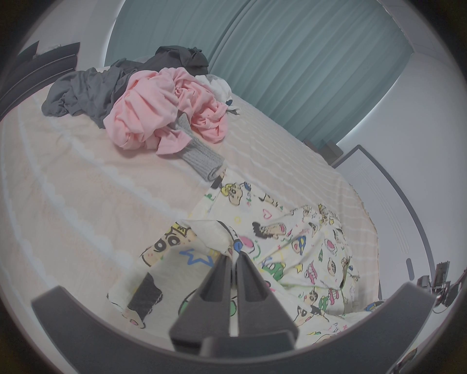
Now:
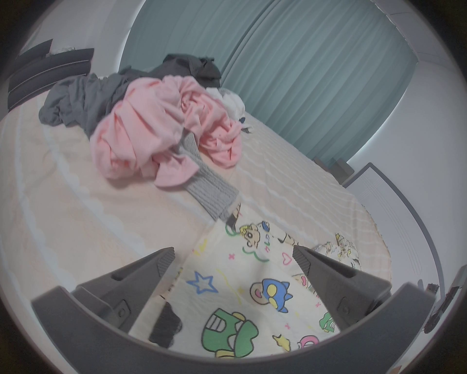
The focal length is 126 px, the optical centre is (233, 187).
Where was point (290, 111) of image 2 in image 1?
[279, 94]
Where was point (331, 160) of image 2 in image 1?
[321, 142]
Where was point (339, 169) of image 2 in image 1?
[329, 150]
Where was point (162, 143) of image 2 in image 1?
[163, 120]
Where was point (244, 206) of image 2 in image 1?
[228, 170]
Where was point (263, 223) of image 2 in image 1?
[245, 183]
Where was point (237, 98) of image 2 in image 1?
[224, 83]
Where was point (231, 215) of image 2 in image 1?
[218, 176]
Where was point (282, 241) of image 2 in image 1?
[262, 199]
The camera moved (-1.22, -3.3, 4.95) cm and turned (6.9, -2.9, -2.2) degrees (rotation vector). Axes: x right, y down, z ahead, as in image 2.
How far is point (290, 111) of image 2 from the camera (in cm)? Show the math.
In image 1: (279, 94)
Lens distortion: too large to triangulate
Estimated depth ≈ 110.5 cm
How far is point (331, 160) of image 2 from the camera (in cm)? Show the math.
In image 1: (321, 142)
Lens distortion: too large to triangulate
Estimated depth ≈ 133.7 cm
